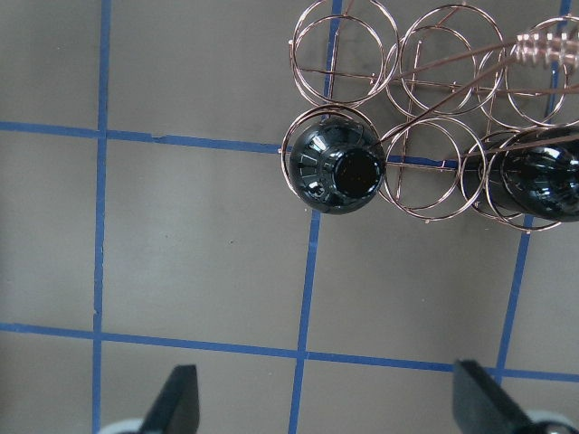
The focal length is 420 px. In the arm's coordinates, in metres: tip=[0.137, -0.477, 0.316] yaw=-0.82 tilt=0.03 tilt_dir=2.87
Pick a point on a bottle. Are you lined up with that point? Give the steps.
Bottle: at (336, 165)
Spot straight below the gripper: (309, 237)
Gap right in the image ≈ 0.011 m
Gap up in the image ≈ 0.079 m
Image right, in the arm's axes = (cos(yaw), sin(yaw)) = (cos(-0.82), sin(-0.82)) = (0.682, -0.731)
Image up, in the arm's axes = (-sin(yaw), cos(yaw)) = (0.731, 0.682)
Move = gap right × image right + gap up × image up = 0.011 × (0.682, -0.731) + 0.079 × (0.731, 0.682) = (0.065, 0.046) m
New position = tip + move = (0.137, -0.477) + (0.065, 0.046) = (0.202, -0.431) m
Distance to move = √(0.065² + 0.046²) = 0.080 m
Lined up (within 0.02 m)? 0.080 ≥ 0.02, so no
